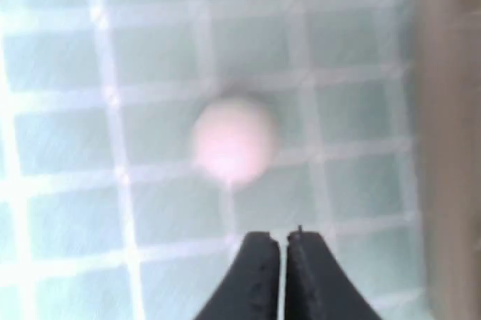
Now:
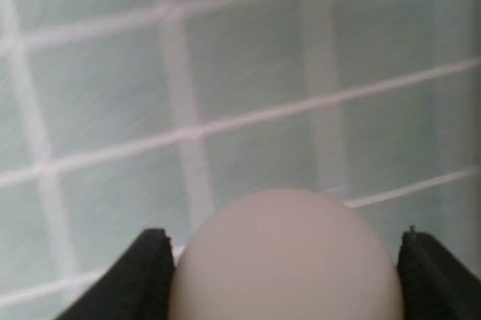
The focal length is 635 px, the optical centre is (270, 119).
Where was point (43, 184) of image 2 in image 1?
[106, 113]
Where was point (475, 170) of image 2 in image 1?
[422, 149]
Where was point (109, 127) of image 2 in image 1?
[159, 78]
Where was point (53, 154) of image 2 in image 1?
[117, 92]
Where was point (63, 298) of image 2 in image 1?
[107, 202]
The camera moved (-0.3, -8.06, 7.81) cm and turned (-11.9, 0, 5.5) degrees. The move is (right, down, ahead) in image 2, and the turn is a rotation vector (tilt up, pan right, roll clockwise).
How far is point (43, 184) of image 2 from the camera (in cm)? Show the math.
Match in image 1: (106, 113)
Lens distortion: small
With the camera's turn undone = (106, 113) rotated by (11.9, 0, -5.5) degrees = (96, -5)
Parallax in y = -5 - 184 = -189 px
Pixels from centre = -5 - 119 = -124 px
Depth = (focal length * move down - pixels from centre * move ahead) / parallax = (635 * (-8.06) - (-124) * 7.81) / (-189) = (-5118.1 - (-968.44)) / (-189) = -4149.66 / (-189) = 22.0 cm
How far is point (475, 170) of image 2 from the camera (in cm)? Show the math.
Match in image 1: (422, 149)
Lens distortion: small
With the camera's turn undone = (422, 149) rotated by (11.9, 0, -5.5) degrees = (420, 1)
Parallax in y = 1 - 170 = -169 px
Pixels from centre = 1 - 119 = -118 px
Depth = (focal length * move down - pixels from centre * move ahead) / parallax = (635 * (-8.06) - (-118) * 7.81) / (-169) = (-5118.1 - (-921.58)) / (-169) = -4196.52 / (-169) = 24.8 cm
